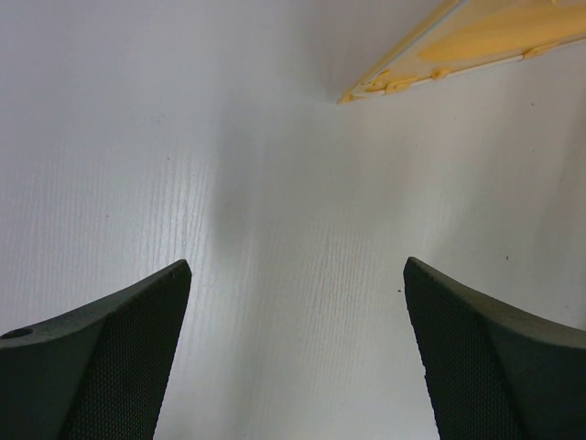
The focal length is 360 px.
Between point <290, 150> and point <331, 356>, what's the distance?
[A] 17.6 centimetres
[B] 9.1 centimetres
A
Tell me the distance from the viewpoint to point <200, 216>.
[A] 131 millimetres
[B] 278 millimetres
B
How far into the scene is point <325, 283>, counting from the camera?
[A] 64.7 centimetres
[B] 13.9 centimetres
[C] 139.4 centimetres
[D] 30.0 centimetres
D
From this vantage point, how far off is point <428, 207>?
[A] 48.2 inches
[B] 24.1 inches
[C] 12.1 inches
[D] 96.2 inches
C
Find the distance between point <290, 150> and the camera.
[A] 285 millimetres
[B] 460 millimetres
A
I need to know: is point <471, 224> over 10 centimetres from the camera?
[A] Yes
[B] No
A
